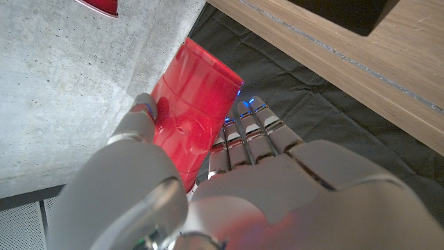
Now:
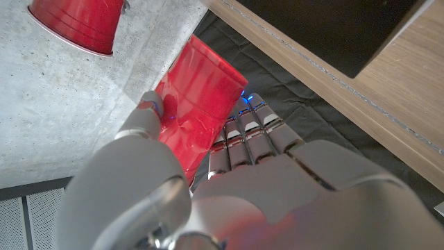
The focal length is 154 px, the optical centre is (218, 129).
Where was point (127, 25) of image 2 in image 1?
[125, 25]
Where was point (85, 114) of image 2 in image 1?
[92, 118]
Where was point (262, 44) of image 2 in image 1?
[263, 30]
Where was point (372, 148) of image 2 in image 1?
[390, 134]
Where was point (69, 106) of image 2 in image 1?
[76, 111]
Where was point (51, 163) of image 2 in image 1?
[64, 168]
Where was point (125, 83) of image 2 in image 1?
[128, 85]
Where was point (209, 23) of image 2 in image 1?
[207, 17]
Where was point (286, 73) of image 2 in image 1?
[290, 60]
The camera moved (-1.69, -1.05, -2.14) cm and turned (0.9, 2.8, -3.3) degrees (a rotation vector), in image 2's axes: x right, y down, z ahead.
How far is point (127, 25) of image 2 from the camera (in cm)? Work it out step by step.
In image 1: (125, 25)
Lens distortion: small, but non-square pixels can throw off triangulation
Depth by eye ≈ 81.8 cm
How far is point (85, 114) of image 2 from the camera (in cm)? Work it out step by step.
In image 1: (92, 118)
Lens distortion: small
With the camera's turn undone = (92, 118) rotated by (-0.9, -2.8, 3.3) degrees = (80, 112)
Shift in x = 80 − 85 = -5 px, too small to triangulate
Depth by eye ≈ 100.0 cm
